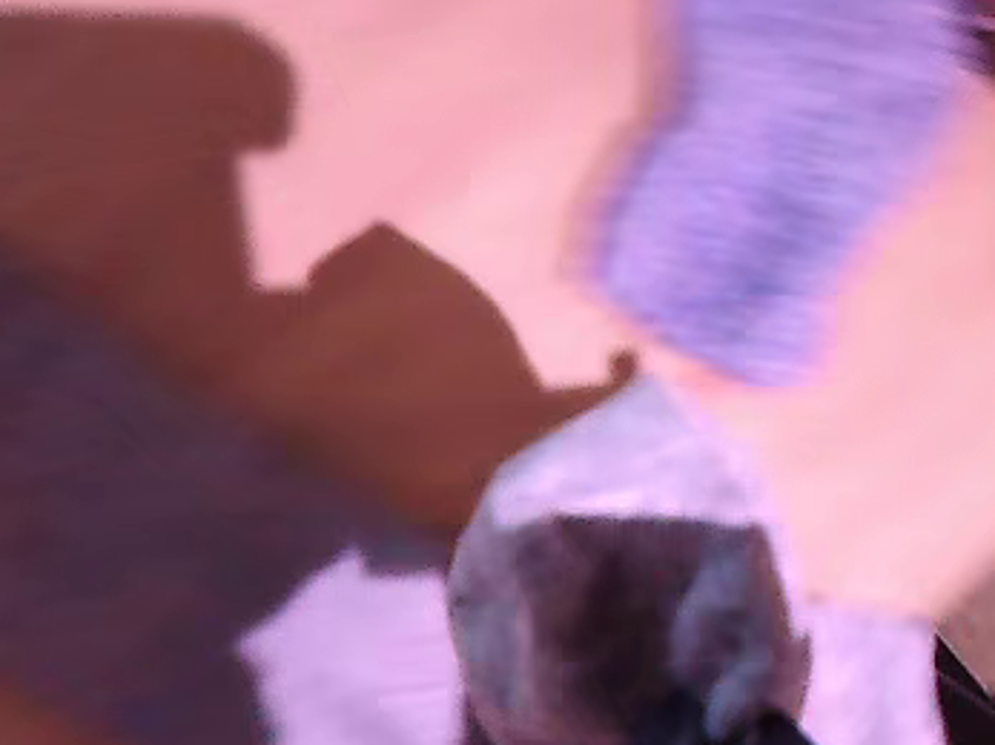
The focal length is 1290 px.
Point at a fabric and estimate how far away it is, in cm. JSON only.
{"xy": [821, 53], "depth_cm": 37.3}
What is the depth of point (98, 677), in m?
0.31
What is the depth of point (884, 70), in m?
0.38
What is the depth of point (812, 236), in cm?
36.1
